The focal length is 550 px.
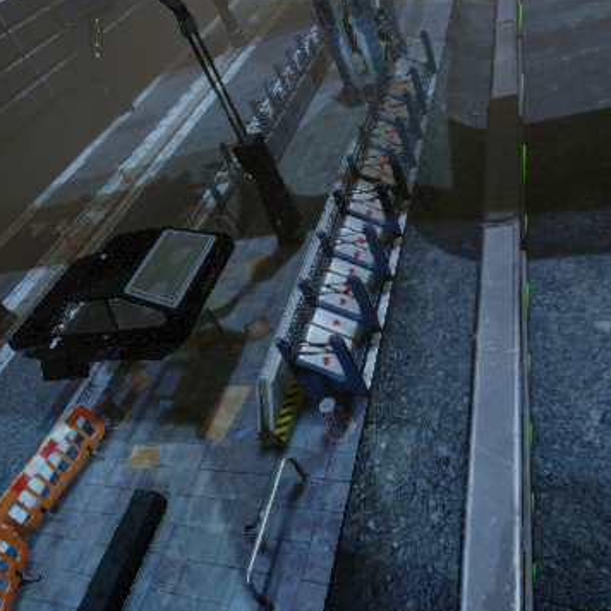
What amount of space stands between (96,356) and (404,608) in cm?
578

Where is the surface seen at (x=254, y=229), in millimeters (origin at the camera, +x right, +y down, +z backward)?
(-1194, -1828, -12740)

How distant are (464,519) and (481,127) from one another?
10535 millimetres

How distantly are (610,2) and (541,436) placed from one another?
15.4m

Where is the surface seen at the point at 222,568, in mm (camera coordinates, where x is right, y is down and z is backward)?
(-1060, 3300, -7201)

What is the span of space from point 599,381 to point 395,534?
148 inches

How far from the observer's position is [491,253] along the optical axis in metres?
9.85

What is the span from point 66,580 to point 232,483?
105 inches

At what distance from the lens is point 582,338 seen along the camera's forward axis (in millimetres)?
8830

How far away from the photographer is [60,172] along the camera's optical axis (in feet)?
69.8

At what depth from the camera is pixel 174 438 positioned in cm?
907

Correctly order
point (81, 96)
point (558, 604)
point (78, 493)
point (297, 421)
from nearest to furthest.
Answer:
point (558, 604), point (297, 421), point (78, 493), point (81, 96)

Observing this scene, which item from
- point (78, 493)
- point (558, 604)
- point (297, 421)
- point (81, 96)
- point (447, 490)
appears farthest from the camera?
point (81, 96)

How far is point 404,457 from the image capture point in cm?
807

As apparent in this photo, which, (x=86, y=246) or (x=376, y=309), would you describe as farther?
(x=86, y=246)

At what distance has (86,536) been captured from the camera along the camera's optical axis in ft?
27.4

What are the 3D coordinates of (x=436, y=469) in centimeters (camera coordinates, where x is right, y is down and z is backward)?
(186, 230, -804)

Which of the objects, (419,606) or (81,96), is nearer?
(419,606)

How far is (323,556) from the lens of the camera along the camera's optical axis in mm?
6826

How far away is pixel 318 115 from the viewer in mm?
15970

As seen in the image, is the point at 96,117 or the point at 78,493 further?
the point at 96,117

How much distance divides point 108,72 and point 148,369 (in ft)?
56.7

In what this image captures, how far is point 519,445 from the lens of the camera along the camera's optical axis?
23.8 ft
